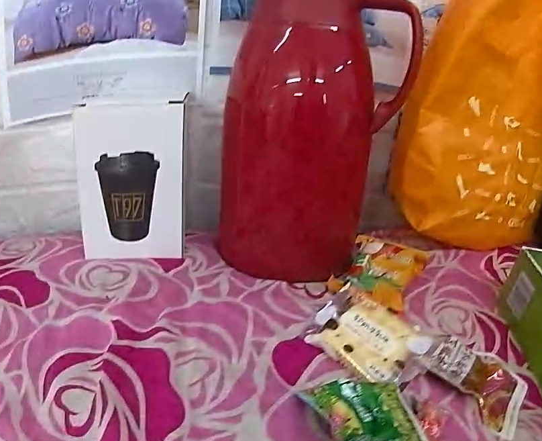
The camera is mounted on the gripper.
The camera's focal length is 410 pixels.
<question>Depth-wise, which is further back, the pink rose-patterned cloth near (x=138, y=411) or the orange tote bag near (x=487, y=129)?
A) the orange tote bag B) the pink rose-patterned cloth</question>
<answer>A</answer>
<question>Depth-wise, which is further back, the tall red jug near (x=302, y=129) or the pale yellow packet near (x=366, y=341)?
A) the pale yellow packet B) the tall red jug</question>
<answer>B</answer>
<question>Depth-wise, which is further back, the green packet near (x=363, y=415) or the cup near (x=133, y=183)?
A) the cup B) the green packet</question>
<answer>A</answer>
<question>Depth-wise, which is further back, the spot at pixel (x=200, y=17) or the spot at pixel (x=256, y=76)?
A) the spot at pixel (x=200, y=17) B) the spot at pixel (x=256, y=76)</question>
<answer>A</answer>
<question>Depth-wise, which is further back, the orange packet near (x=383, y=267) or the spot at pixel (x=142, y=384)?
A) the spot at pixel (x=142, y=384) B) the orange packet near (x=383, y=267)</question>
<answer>B</answer>
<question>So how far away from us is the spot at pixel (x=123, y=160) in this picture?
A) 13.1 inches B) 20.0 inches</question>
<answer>A</answer>
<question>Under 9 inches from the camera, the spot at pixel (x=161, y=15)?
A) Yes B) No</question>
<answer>B</answer>
